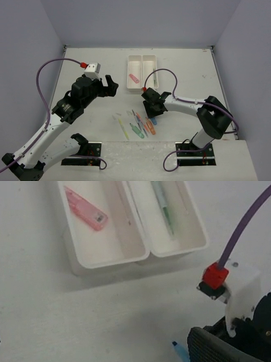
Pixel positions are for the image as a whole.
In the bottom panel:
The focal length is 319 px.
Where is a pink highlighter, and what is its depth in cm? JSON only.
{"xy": [86, 209], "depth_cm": 45.0}
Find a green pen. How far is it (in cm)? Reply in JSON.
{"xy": [161, 196], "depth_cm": 50.5}
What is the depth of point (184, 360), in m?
0.444
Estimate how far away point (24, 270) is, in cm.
41.5
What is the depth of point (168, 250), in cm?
48.9
